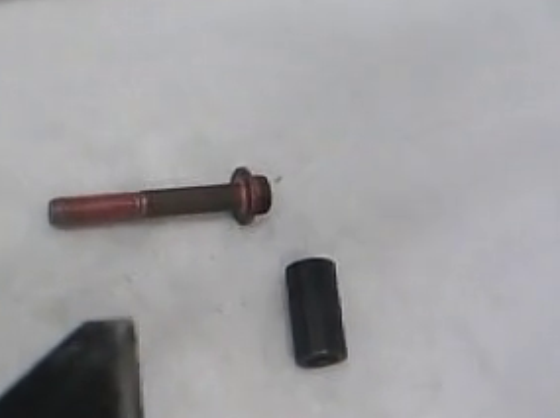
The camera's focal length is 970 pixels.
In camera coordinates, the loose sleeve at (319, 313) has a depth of 13 inches.
